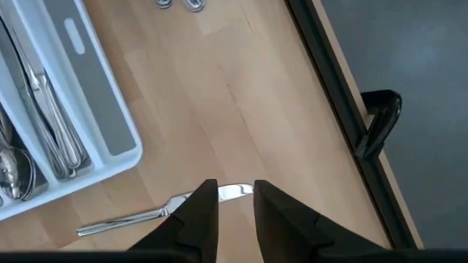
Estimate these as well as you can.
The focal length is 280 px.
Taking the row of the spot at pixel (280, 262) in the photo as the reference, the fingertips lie above it.
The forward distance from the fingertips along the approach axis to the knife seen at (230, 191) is 21 cm.
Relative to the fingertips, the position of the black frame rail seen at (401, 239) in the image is lower.
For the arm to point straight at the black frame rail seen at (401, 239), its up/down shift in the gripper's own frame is 17 cm down.
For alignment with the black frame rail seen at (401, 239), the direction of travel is right.
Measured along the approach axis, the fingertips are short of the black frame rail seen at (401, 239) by 18 cm.
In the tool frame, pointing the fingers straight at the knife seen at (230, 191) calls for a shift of 2 cm right and 12 cm down.
